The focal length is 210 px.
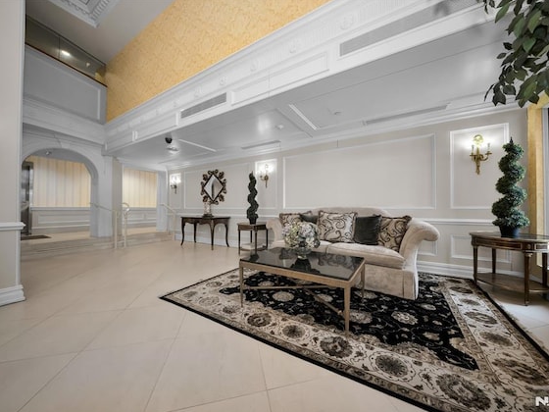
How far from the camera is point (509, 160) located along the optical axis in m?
2.30

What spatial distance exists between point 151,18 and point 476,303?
6.85 meters

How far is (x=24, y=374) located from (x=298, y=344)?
1682mm

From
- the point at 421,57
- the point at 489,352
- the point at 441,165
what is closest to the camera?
the point at 489,352

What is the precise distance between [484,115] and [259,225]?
4.15 meters

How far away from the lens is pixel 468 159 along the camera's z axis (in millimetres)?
2974

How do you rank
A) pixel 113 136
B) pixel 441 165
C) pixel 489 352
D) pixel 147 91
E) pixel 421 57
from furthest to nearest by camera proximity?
pixel 113 136 → pixel 147 91 → pixel 441 165 → pixel 421 57 → pixel 489 352

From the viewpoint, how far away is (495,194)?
2809 millimetres

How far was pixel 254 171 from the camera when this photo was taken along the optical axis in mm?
5254

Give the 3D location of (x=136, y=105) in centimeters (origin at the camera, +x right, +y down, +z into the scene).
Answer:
(-286, -209, 443)

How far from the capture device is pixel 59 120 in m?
4.70

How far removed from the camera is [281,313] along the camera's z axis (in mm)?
1956

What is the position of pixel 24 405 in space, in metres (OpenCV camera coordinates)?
(-1.25, 1.00, 1.08)

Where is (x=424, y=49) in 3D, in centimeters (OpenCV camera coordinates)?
(135, -140, 181)

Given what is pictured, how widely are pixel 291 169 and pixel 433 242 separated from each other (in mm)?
2963

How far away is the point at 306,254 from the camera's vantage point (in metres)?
2.31

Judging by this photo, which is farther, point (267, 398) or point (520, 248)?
point (520, 248)

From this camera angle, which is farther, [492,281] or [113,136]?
[113,136]

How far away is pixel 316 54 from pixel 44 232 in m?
8.95

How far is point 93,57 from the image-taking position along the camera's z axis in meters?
5.26

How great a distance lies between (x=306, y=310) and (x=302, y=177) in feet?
9.94

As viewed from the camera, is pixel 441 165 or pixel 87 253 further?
pixel 87 253

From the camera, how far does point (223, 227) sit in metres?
5.71
